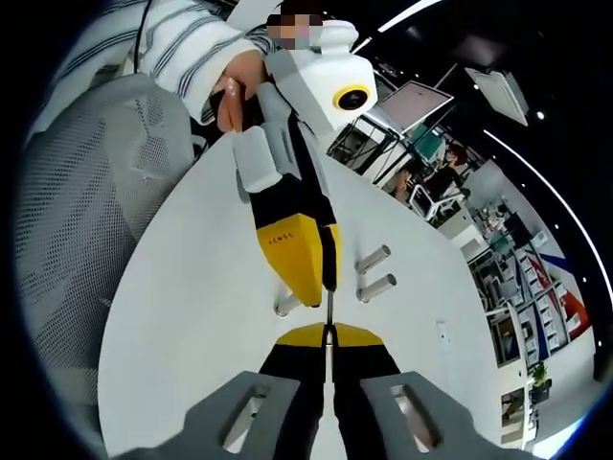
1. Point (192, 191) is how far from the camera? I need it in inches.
I'd estimate 9.7 in.
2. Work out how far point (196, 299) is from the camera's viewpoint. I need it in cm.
Point (196, 299) sits about 17.5 cm away.
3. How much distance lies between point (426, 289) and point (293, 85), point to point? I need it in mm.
505 mm or so.
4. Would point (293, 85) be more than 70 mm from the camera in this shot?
Yep
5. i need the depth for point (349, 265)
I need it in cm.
I'd say 33.9 cm.
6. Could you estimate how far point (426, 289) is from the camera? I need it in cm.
Close to 44.7 cm.
